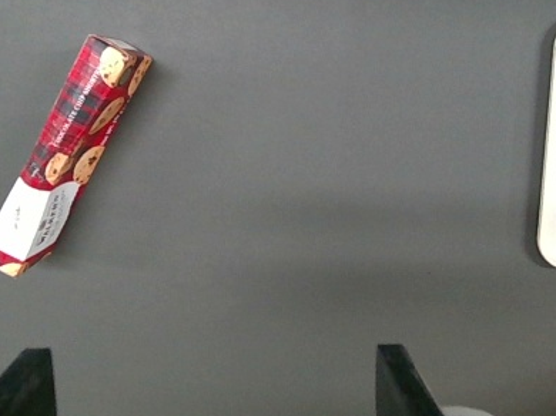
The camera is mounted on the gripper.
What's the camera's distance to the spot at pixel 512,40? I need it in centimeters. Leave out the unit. 54.2
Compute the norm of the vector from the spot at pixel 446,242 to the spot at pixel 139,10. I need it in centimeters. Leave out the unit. 38.9
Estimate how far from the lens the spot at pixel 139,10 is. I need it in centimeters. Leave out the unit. 51.0
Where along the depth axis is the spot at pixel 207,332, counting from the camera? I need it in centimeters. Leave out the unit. 59.6
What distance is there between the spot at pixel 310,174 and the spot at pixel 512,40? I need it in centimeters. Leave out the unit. 23.8
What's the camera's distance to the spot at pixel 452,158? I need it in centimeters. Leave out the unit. 56.7
